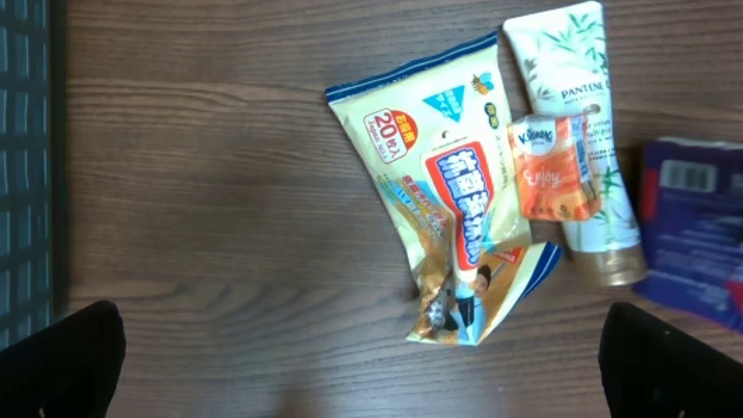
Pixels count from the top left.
Operator: Roughly how long would you say the orange packet is, in mm? Answer in JSON.
Robot: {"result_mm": 77}
Operator: Please estimate how far the white Pantene tube near 555,37 lies from the snack pouch near 425,114. I need it in mm. Answer in JSON.
Robot: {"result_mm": 121}
